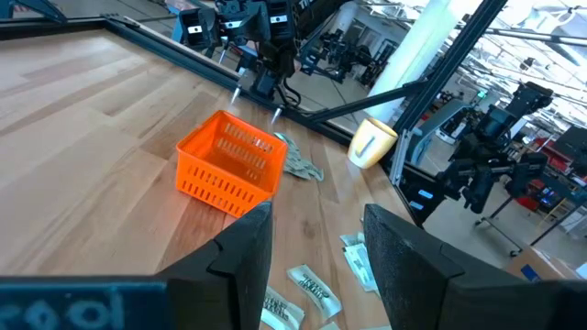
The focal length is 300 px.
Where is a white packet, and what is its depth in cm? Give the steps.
Pixel: (300, 274)
Edge pixels: (296, 267), (334, 313)
Span in the image = √((334 − 296)² + (313 − 267)²) = 60 px
Physical span ≈ 6.0 cm
Distance from the camera = focal length × physical span ÷ span in the image = 300 × 6.0 ÷ 60 = 30.0 cm
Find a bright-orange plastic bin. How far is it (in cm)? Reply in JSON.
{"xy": [231, 159], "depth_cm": 44.0}
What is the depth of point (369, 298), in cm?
34.1
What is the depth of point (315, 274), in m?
0.33
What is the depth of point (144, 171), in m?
0.33
